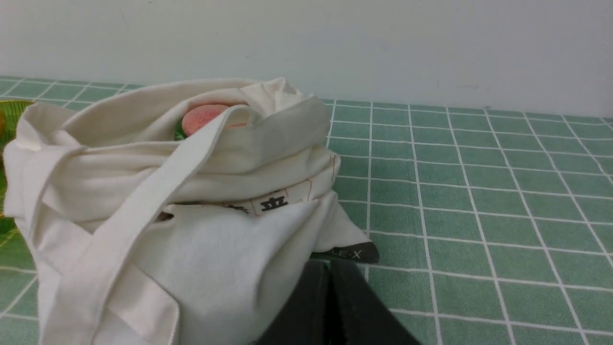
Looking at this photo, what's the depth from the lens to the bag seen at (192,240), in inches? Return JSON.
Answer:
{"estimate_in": 8.7}
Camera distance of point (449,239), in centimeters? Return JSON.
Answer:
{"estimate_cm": 33.4}
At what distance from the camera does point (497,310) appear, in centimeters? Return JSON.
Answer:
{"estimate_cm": 28.2}
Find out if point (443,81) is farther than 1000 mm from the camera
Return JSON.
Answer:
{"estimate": false}
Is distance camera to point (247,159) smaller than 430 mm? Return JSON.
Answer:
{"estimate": true}
